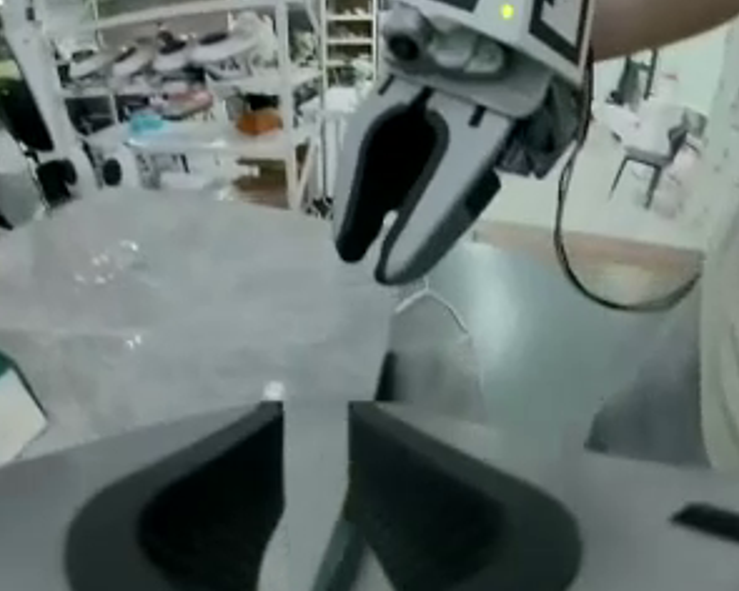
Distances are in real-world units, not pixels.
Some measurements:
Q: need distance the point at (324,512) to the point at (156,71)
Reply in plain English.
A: A straight line from the point at (324,512) to the point at (156,71) would be 242 cm long.
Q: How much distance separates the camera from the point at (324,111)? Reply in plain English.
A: The point at (324,111) appears at a camera distance of 215 cm.
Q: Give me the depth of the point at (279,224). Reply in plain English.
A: The point at (279,224) is at a depth of 54 cm.
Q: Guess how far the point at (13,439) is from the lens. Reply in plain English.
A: The point at (13,439) has a depth from the camera of 24 cm.
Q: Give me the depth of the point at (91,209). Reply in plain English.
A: The point at (91,209) lies at roughly 56 cm from the camera.
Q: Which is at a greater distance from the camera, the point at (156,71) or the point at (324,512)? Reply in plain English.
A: Between the point at (156,71) and the point at (324,512), the one lying at greater depth is the point at (156,71).
